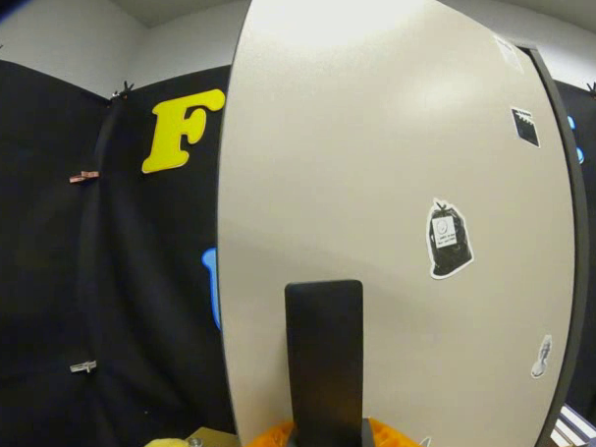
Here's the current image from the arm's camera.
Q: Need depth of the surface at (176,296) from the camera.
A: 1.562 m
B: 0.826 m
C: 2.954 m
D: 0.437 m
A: B
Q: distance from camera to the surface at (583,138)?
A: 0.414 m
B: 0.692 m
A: B
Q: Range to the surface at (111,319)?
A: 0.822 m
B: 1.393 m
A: A
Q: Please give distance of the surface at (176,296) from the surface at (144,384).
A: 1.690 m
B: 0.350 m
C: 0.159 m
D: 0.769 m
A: B
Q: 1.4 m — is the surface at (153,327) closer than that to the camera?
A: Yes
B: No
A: A
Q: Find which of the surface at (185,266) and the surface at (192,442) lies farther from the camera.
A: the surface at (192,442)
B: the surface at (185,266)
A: B
